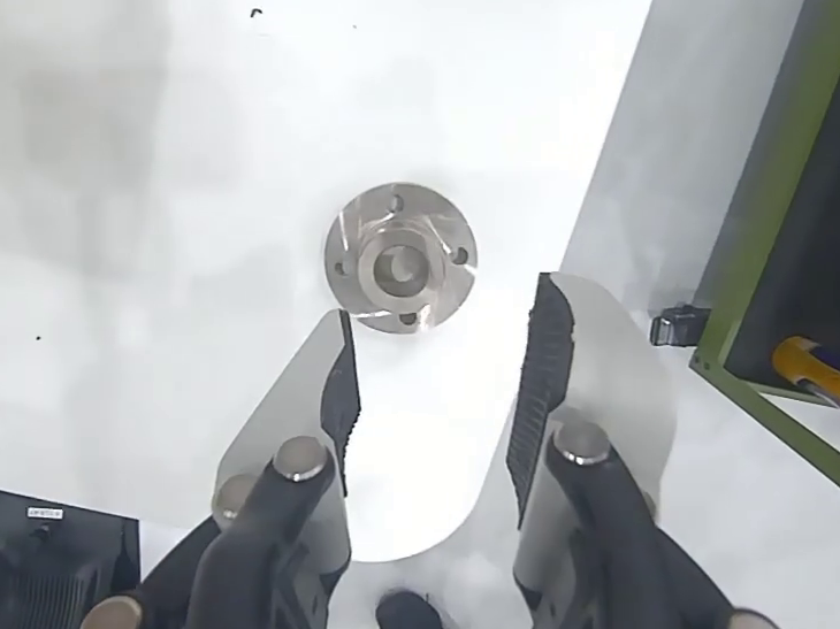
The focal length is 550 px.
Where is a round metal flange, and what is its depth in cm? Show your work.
Pixel: (398, 250)
Endpoints: (325, 258), (476, 258)
Size in pixels = 476 - 325 = 151 px
Actual size ~ 5.6 cm
Distance = focal length * actual size / size in pixels = 550 * 5.6 / 151 = 20.4 cm
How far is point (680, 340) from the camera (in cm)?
81.6
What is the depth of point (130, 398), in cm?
22.5
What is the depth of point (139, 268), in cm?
20.8
